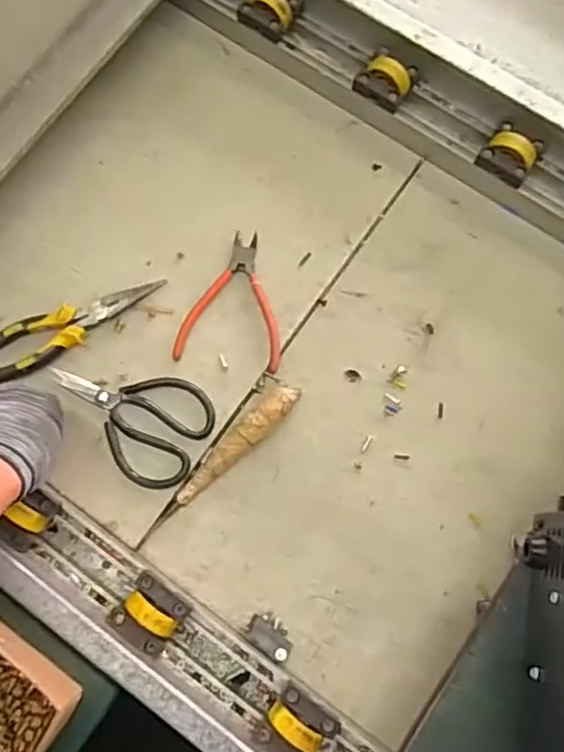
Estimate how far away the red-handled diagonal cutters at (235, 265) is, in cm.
66.6
